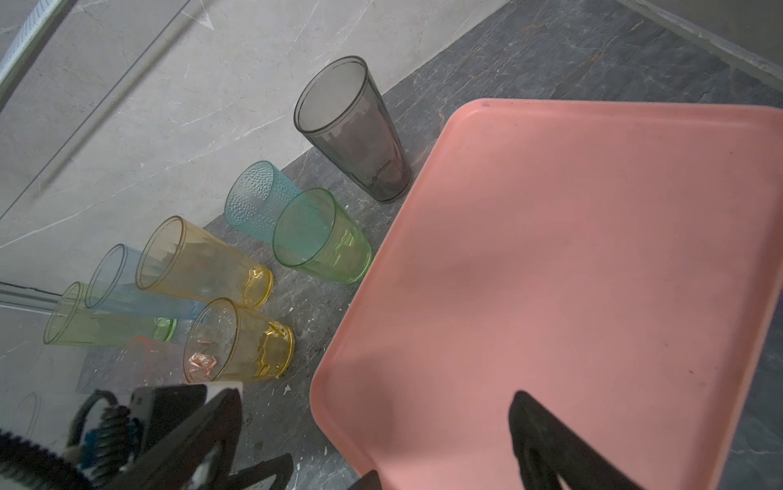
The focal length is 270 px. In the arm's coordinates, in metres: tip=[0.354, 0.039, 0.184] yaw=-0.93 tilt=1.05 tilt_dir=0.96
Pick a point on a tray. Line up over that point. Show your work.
Tray: at (575, 272)
Spot straight below the gripper: (471, 403)
Error right in the picture: about 0.099 m
Error up in the picture: about 0.088 m
Picture right, in the arm's axes = (cos(yaw), sin(yaw)) = (cos(-0.93), sin(-0.93)) = (0.598, -0.802)
Picture up, in the arm's axes = (-sin(yaw), cos(yaw)) = (0.802, 0.598)
Move = error right * picture right + error up * picture up = 0.099 * (0.598, -0.802) + 0.088 * (0.802, 0.598) = (0.130, -0.027) m
Target = tip + move = (0.354, 0.039) + (0.130, -0.027) = (0.484, 0.012) m
Length of the move = sqrt(0.130^2 + (-0.027)^2) = 0.133 m
Lined up before the move (within 0.02 m)? 0.133 >= 0.02, so no
